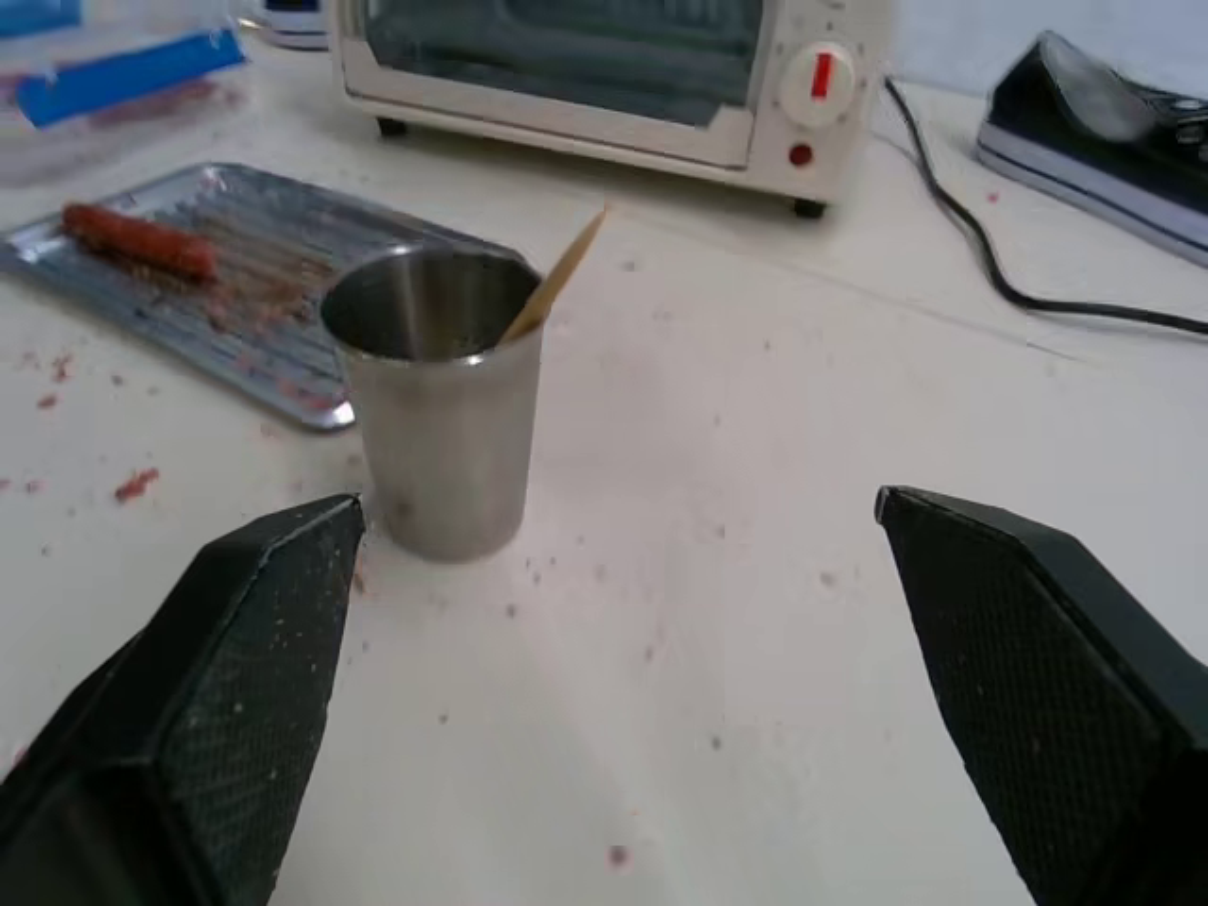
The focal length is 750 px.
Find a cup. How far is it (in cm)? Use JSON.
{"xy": [436, 406], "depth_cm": 19.4}
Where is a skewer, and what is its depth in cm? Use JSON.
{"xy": [561, 274], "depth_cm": 20.8}
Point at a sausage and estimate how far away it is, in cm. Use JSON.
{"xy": [138, 240], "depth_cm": 35.6}
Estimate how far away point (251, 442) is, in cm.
27.6
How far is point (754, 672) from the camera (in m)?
0.212
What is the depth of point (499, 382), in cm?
19.7
